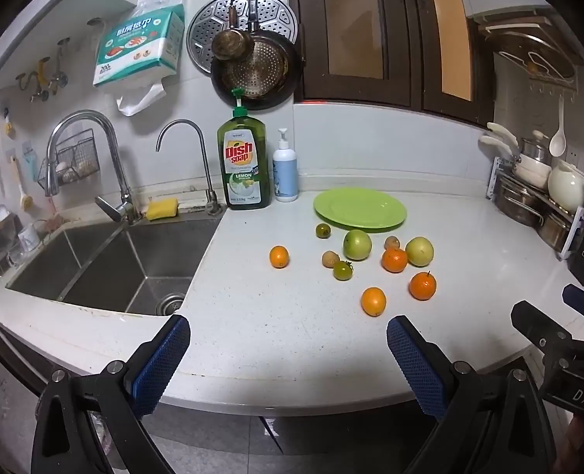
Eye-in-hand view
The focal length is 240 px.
<question>I want to know how far the steel sink seen at (109,265) is from the camera. [cm]</question>
<answer>50.6</answer>
<question>what is distance between the white pump bottle seen at (285,172) and the empty green plate seen at (360,210)
[cm]</question>
<answer>20.1</answer>
<question>Tell me if the dish soap bottle seen at (244,162) is nearer to the camera than 21 centimeters. Yes or no?</question>
<answer>no</answer>
<question>How far does the empty green plate seen at (360,210) lie from the point of view of this shot in cm?</question>
<answer>55.1</answer>
<question>Estimate the distance between the camera and the white pump bottle seen at (285,172). [cm]</question>
<answer>56.5</answer>
<question>Given the point at (381,204) and the point at (296,298), return the one farther from the camera.</question>
<answer>point at (381,204)</answer>
<question>Tell me the distance from the viewpoint to the point at (384,175). [cm]</question>
<answer>65.7</answer>
